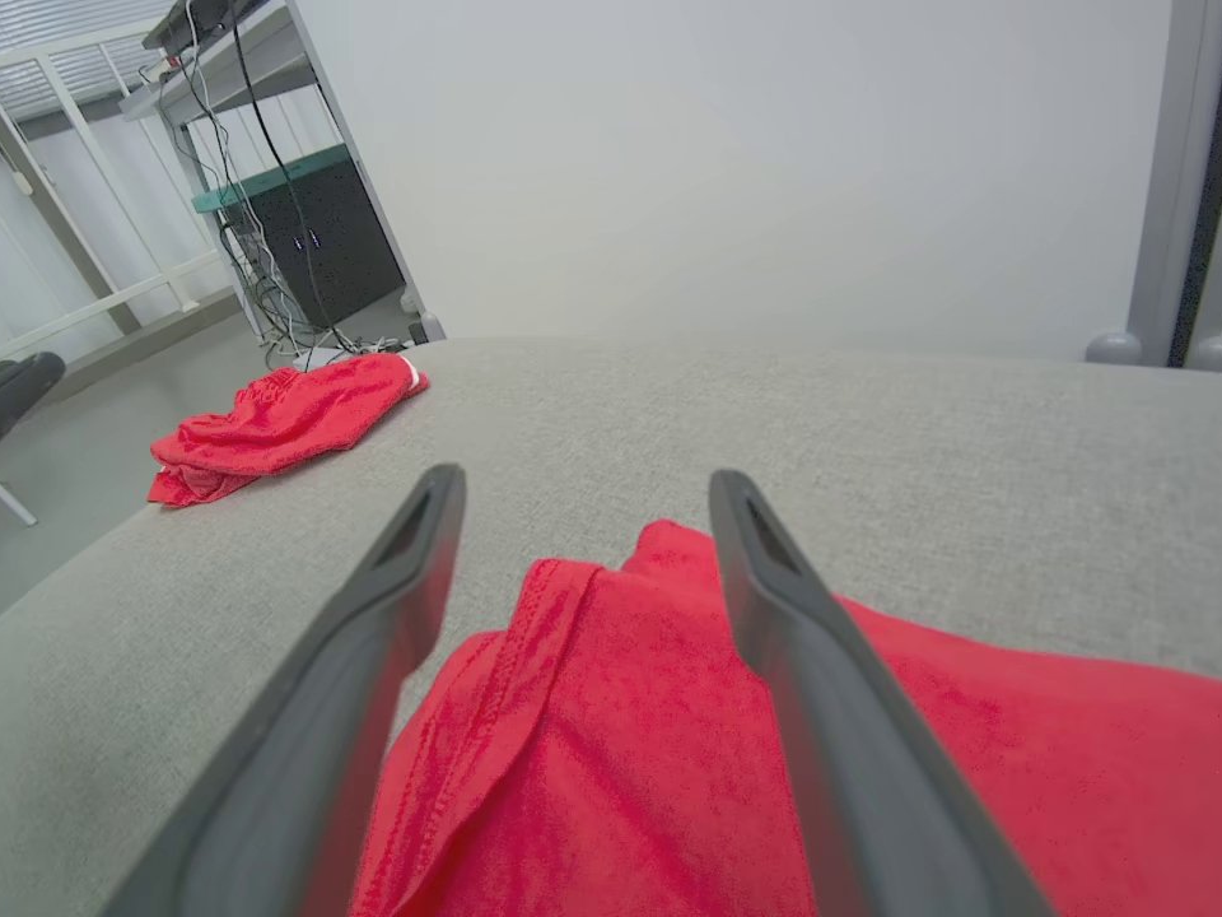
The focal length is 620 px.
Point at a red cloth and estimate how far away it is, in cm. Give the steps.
Pixel: (301, 415)
Edge pixels: (164, 466), (414, 369)
Span in the image = sqrt((414 - 164)^2 + (466 - 369)^2) = 268 px
Physical span ≈ 18.5 cm
Distance = focal length * physical span / span in the image = 620 * 18.5 / 268 = 42.8 cm
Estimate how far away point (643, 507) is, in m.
0.28
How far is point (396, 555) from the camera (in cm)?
8.4
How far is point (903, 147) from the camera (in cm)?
53.0
